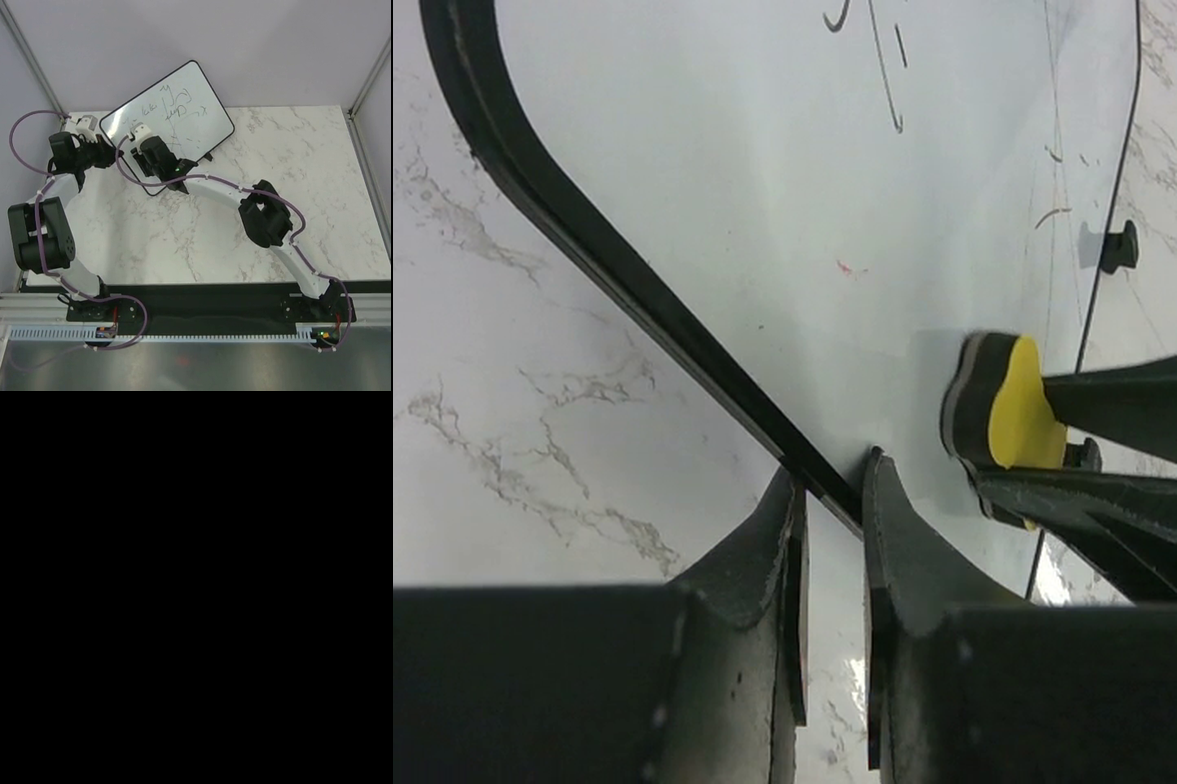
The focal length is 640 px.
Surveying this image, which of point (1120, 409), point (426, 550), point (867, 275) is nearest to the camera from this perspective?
point (867, 275)

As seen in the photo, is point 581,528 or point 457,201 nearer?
point 581,528

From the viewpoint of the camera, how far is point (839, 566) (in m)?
0.28

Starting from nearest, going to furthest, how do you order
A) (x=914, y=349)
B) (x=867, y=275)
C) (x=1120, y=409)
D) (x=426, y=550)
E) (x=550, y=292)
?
(x=867, y=275) < (x=914, y=349) < (x=1120, y=409) < (x=426, y=550) < (x=550, y=292)

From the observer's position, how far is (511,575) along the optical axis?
0.813ft

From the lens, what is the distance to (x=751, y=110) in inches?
3.97

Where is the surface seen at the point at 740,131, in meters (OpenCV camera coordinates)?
(-0.007, -0.040, 0.099)

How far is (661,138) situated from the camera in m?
0.09

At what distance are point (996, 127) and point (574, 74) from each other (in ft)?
0.49

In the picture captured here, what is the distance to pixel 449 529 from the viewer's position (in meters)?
0.25

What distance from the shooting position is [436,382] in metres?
0.26

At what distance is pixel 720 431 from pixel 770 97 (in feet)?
0.65

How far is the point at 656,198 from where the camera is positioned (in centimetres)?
8.7

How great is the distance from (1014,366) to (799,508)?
3.90 inches

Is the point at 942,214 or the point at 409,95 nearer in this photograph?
the point at 942,214

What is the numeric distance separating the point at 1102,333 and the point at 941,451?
246mm

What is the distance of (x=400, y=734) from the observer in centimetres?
3.1

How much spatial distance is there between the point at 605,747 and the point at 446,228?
296 millimetres

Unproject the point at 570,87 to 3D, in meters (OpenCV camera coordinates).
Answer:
(-0.025, -0.036, 0.078)

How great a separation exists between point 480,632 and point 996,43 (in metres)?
0.21

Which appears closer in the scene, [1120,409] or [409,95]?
[1120,409]

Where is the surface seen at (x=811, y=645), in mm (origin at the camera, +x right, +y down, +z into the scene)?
(12, 107, 269)

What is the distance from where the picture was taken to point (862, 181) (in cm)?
13.0
